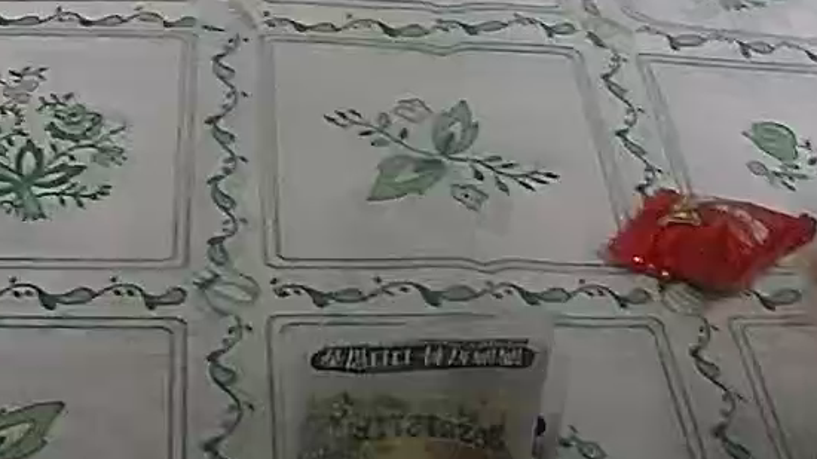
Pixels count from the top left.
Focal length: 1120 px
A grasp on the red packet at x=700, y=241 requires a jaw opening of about 2 cm.
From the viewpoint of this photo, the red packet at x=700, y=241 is 24 cm away.
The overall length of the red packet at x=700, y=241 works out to 4 cm.
